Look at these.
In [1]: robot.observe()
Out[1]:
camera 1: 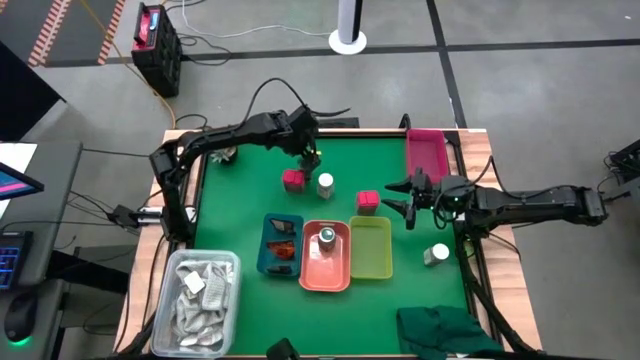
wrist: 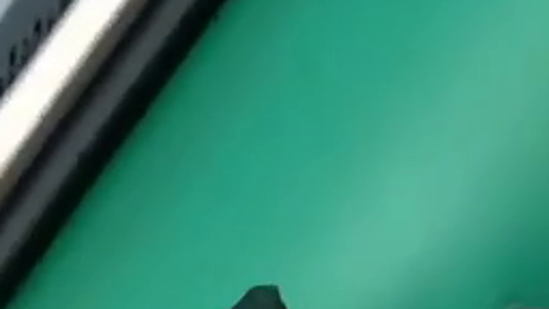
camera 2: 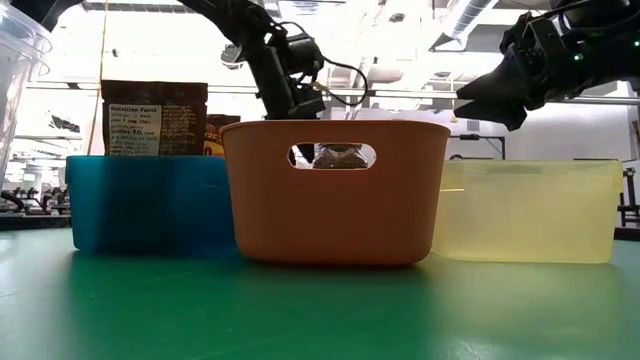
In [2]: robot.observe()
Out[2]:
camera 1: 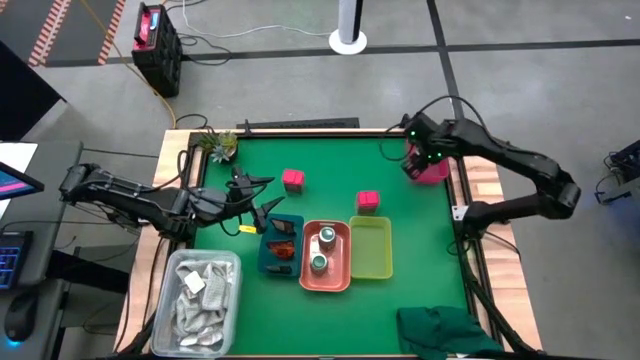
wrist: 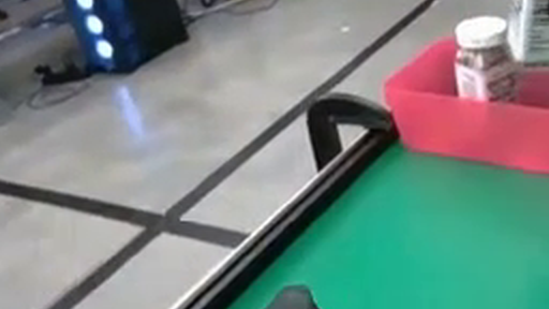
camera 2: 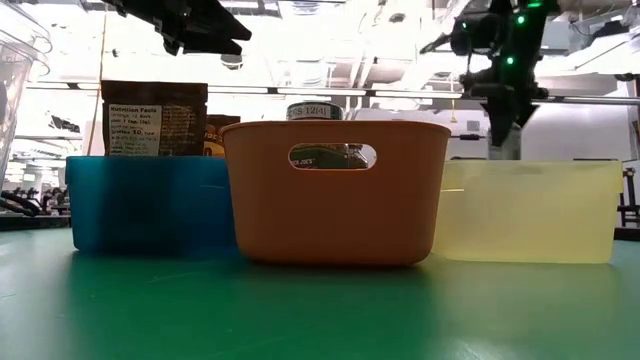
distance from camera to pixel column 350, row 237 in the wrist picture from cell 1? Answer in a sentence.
The z-distance from the camera to pixel column 350, row 237 in the wrist picture from cell 1 is 235 mm.
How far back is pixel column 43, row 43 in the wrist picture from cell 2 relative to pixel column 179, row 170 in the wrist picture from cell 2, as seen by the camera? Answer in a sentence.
Pixel column 43, row 43 in the wrist picture from cell 2 is more remote from the camera than pixel column 179, row 170 in the wrist picture from cell 2 by 1405 mm.
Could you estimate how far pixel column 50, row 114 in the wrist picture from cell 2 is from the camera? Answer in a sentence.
Pixel column 50, row 114 in the wrist picture from cell 2 lies at roughly 3646 mm from the camera.
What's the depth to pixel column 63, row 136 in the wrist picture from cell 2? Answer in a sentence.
The camera is separated from pixel column 63, row 136 in the wrist picture from cell 2 by 3361 mm.
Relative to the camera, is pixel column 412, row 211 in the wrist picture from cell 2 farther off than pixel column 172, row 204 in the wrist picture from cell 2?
no
